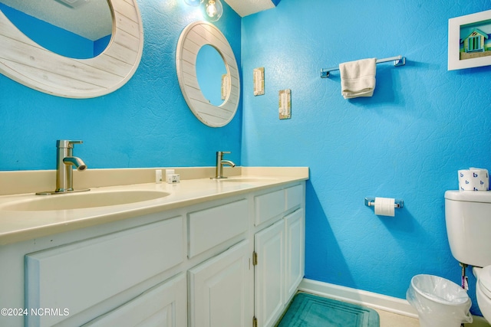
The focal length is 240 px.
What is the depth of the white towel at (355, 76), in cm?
154.0
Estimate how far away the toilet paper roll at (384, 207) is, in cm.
148.9
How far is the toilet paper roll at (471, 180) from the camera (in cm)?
125.8
